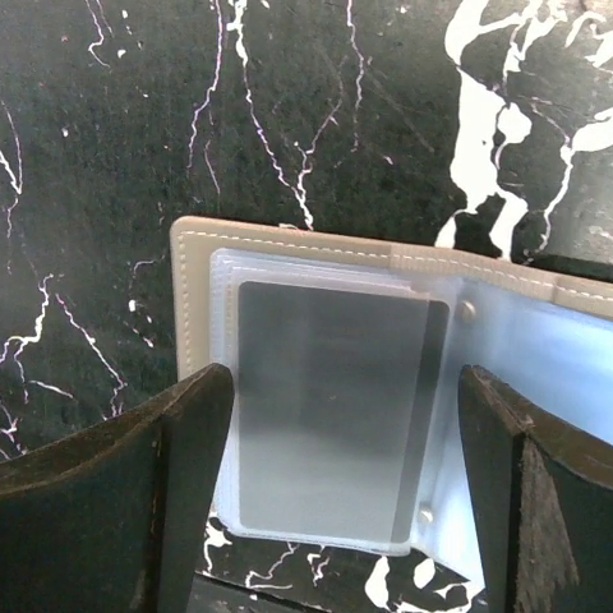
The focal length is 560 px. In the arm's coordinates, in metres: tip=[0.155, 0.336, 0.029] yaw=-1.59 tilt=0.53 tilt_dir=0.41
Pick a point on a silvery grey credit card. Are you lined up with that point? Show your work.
Silvery grey credit card: pixel (332, 335)
Spot straight below the gripper: (351, 359)
Gap right in the image ≈ -0.005 m
Gap up in the image ≈ 0.008 m
Image right, in the arm's axes = (cos(yaw), sin(yaw)) = (cos(-1.59), sin(-1.59)) = (-0.019, -1.000)
Image up, in the arm's axes = (-sin(yaw), cos(yaw)) = (1.000, -0.019)
Move = gap right * image right + gap up * image up = -0.005 * (-0.019, -1.000) + 0.008 * (1.000, -0.019) = (0.008, 0.005) m
Target = tip + move = (0.155, 0.336) + (0.008, 0.005) = (0.163, 0.341) m
Length of the move = sqrt(0.008^2 + 0.005^2) = 0.009 m
Lined up (within 0.02 m)? 0.009 < 0.02, so yes
